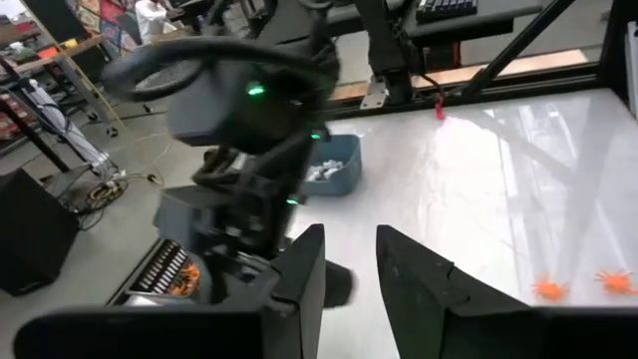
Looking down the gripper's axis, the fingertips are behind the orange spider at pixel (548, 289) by 17 cm.
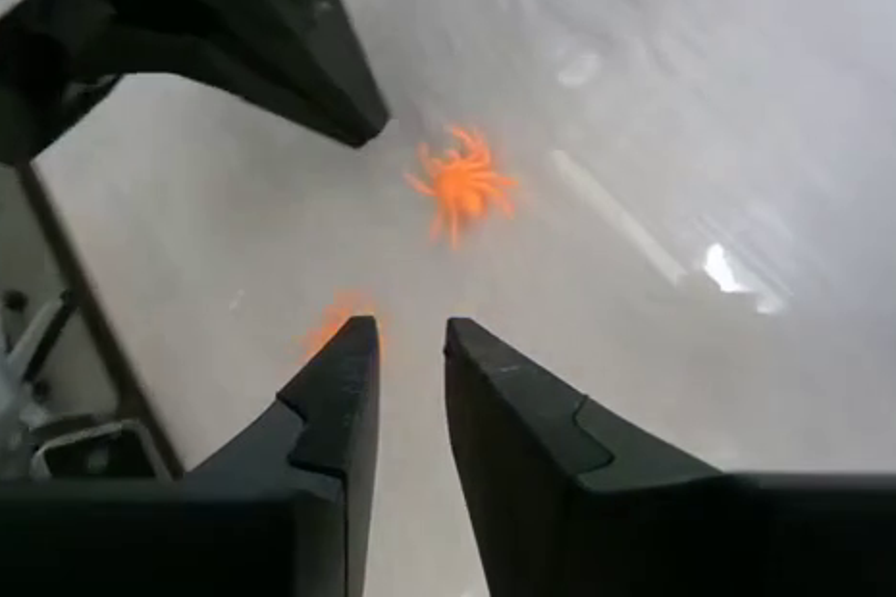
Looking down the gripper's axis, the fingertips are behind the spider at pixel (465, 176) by 8 cm.
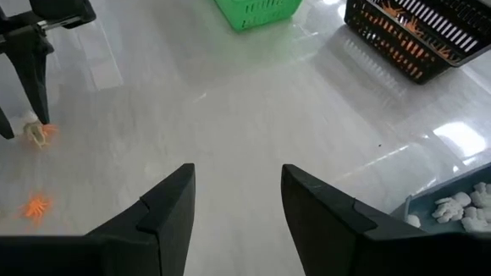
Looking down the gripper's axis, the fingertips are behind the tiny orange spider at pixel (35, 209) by 11 cm.
